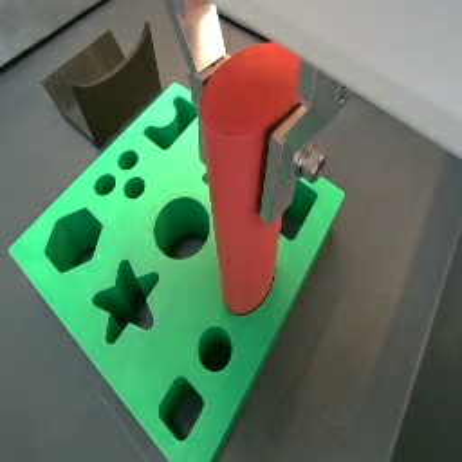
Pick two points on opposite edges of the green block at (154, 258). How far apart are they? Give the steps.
Actual span ~ 22.8 cm
Opposite edges: (60, 198), (276, 337)
Span in pixels = sqrt((276 - 60)**2 + (337 - 198)**2) = 257 px
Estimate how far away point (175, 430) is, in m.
0.233
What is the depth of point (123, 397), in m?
0.203
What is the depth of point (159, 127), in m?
0.318
